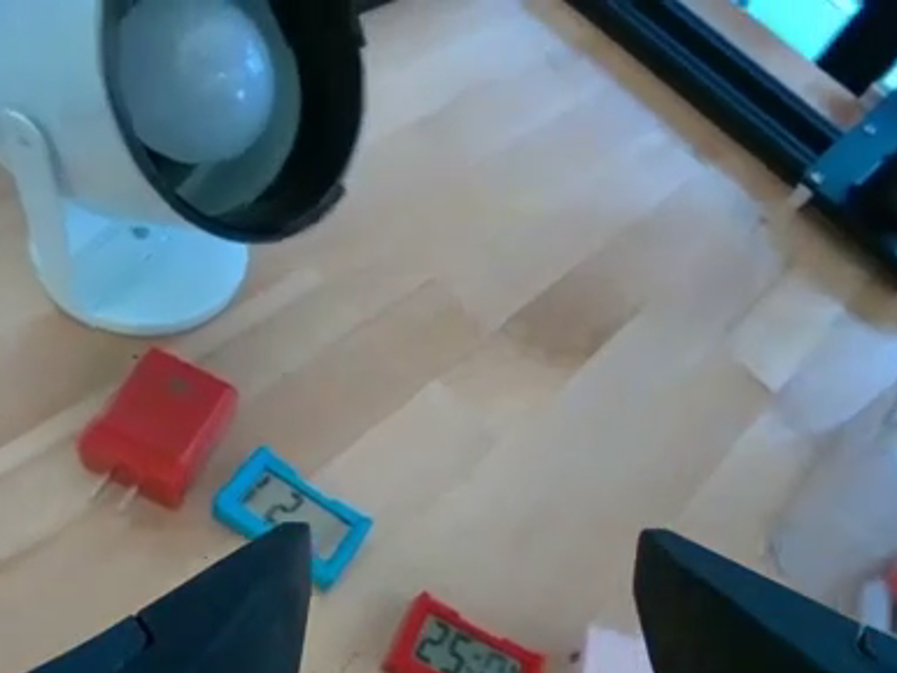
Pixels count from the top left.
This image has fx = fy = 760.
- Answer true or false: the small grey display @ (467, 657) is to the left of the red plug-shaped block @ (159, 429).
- false
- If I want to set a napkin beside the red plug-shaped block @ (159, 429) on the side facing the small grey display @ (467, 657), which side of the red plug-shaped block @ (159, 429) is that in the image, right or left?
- right
